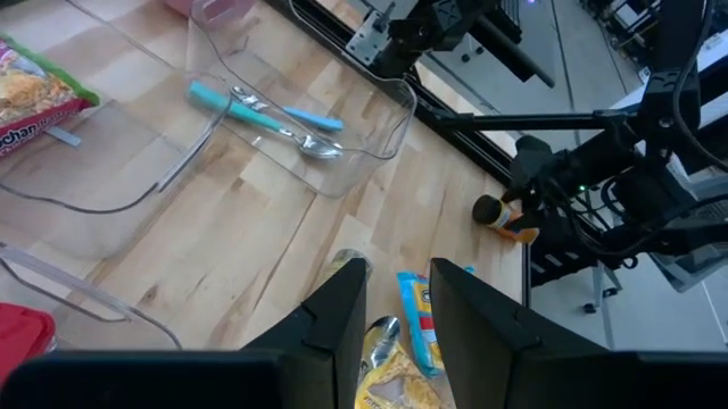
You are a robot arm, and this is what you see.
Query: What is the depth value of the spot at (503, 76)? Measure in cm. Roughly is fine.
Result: 333 centimetres.
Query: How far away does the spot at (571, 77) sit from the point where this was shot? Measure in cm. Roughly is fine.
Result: 435 centimetres.
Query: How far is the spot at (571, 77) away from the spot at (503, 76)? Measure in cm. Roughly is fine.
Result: 161 centimetres.
